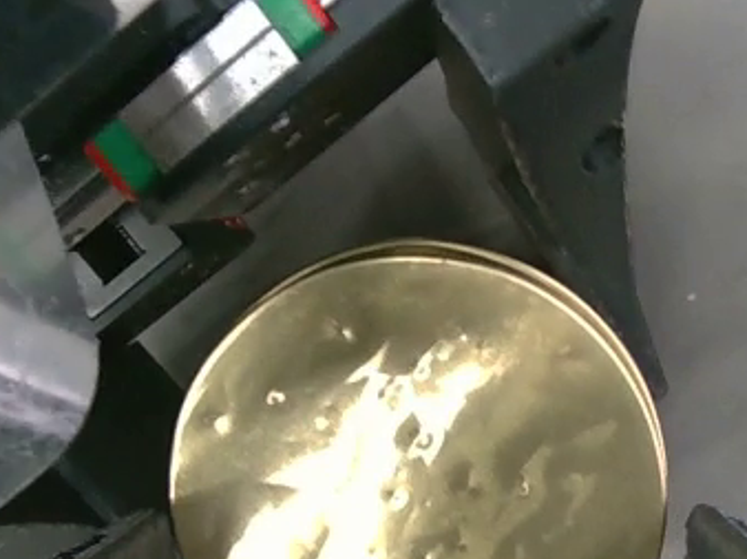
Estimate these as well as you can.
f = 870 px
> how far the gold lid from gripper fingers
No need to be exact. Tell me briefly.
13 mm in a straight line.
